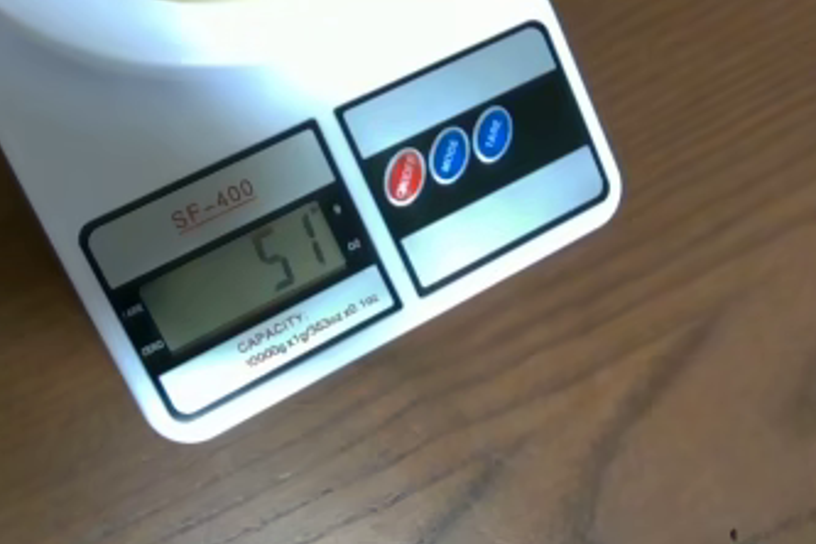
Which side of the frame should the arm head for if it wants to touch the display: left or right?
Left.

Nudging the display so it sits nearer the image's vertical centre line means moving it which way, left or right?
Right.

